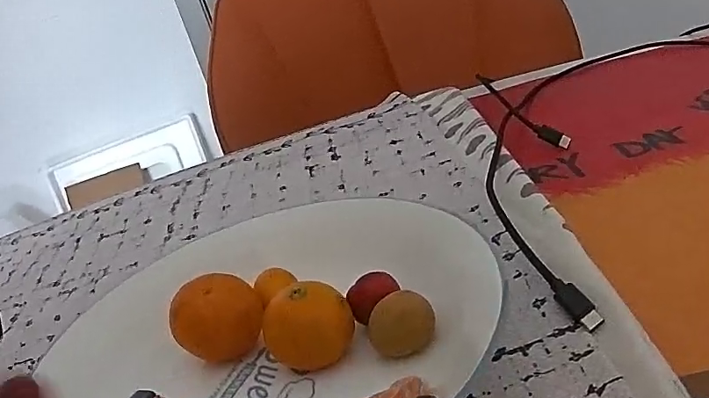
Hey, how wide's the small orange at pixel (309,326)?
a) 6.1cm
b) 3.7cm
b
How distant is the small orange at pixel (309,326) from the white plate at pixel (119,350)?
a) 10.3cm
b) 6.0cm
a
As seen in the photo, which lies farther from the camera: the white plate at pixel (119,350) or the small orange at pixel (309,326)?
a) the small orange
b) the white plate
b
